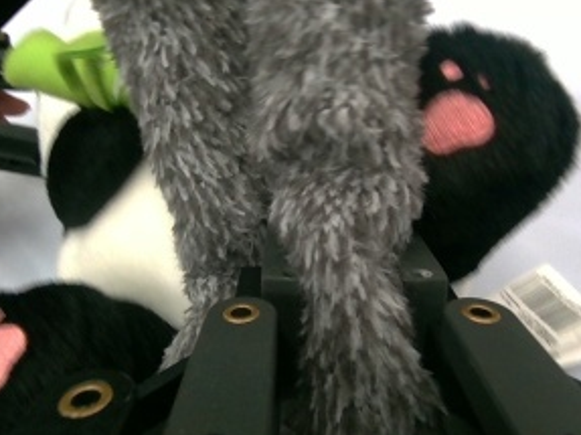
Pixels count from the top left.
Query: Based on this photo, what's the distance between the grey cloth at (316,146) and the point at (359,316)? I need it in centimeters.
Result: Approx. 3.3 cm.
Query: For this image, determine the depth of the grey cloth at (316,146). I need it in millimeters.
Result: Approx. 84 mm.
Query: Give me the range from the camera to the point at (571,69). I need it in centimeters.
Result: Approx. 20.2 cm.
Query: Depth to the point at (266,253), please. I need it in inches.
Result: Approx. 3.4 in.
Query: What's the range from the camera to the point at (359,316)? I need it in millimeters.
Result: Approx. 72 mm.
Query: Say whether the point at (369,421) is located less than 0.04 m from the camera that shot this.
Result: No.
